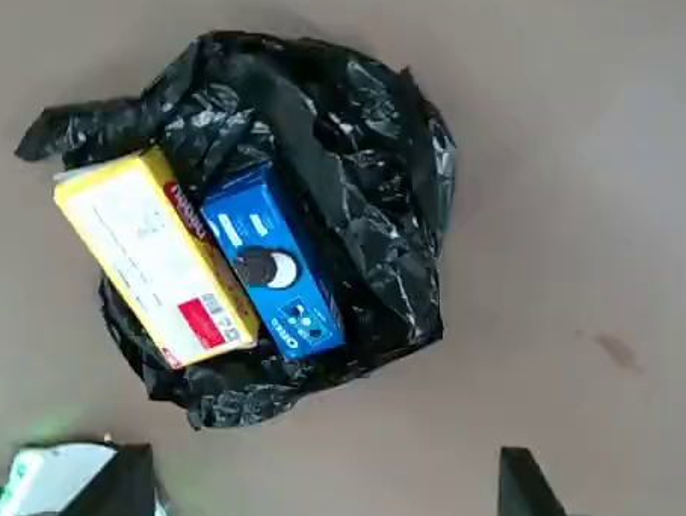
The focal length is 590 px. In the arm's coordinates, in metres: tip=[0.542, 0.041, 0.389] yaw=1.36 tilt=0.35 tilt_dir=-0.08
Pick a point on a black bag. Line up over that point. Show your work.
Black bag: at (358, 152)
Going straight down, the gripper lands at: (335, 145)
Offset right in the picture ≈ 0.017 m
Offset up in the picture ≈ -0.007 m
Picture right, in the arm's axes = (cos(yaw), sin(yaw)) = (cos(1.36), sin(1.36)) = (0.209, 0.978)
Picture up, in the arm's axes = (-sin(yaw), cos(yaw)) = (-0.978, 0.209)
Move = offset right * picture right + offset up * picture up = 0.017 * (0.209, 0.978) + (-0.007) * (-0.978, 0.209) = (0.010, 0.015) m
Target = tip + move = (0.542, 0.041) + (0.010, 0.015) = (0.552, 0.056) m
Distance to move = sqrt(0.010^2 + 0.015^2) = 0.018 m
Lined up already (within 0.02 m)? 0.018 < 0.02, so yes
